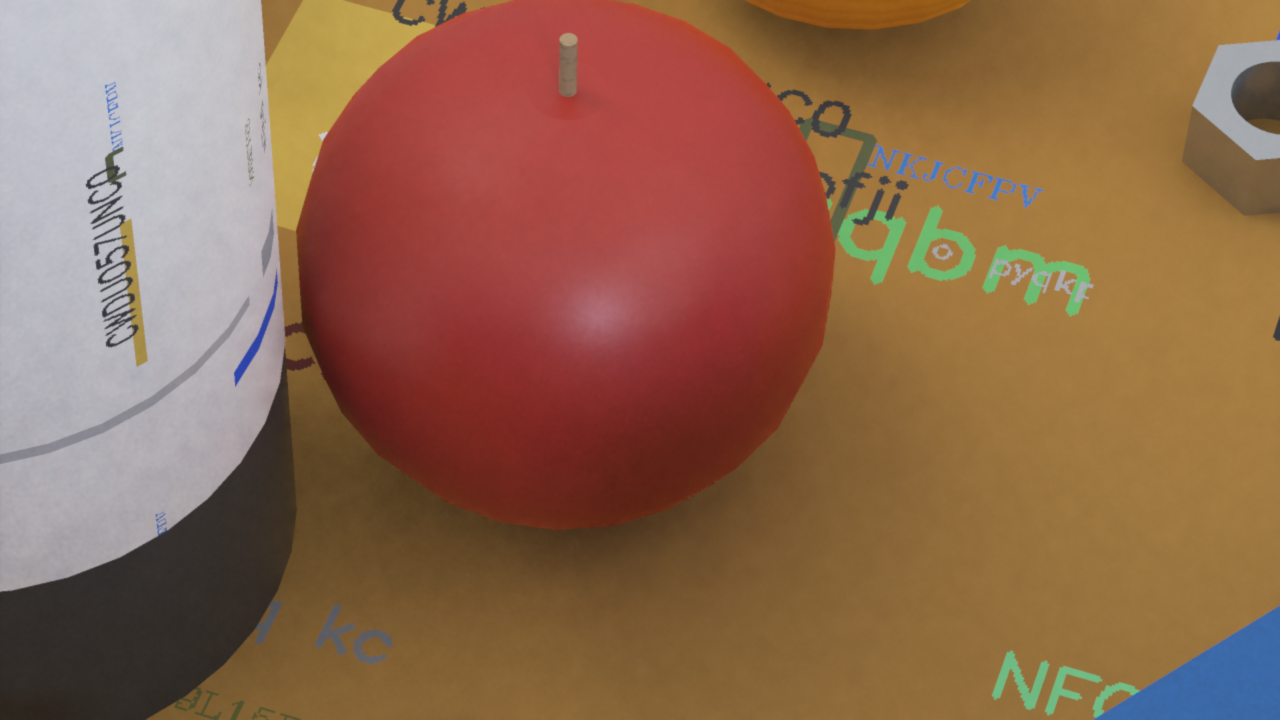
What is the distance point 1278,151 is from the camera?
0.627m

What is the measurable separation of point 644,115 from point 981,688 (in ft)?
0.327

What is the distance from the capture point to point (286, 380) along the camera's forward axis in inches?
22.37

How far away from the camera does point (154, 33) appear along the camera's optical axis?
1.550 feet

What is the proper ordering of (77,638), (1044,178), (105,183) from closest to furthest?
(105,183) → (77,638) → (1044,178)

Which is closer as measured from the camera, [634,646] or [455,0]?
[634,646]

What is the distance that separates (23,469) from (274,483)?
0.196 ft

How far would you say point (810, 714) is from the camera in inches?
22.52

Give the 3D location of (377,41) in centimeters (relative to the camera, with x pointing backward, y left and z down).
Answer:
(-65.7, 4.4, -5.3)

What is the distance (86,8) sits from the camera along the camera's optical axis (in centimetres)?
46.0

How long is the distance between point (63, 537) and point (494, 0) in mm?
168

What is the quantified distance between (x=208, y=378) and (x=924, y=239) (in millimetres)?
149

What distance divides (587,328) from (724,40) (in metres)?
0.130

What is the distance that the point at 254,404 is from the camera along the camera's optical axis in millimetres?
546

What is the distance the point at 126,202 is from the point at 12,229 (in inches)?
0.62

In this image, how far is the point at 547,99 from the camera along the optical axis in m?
0.549

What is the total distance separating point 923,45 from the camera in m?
0.659

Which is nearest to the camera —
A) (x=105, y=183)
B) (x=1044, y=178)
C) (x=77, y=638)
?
(x=105, y=183)

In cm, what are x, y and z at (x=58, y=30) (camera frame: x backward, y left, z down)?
(-45.9, 6.8, -3.9)

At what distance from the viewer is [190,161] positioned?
0.495 m

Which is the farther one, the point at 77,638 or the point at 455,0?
the point at 455,0

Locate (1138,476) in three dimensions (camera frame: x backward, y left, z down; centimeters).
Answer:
(-60.1, -7.6, 1.8)
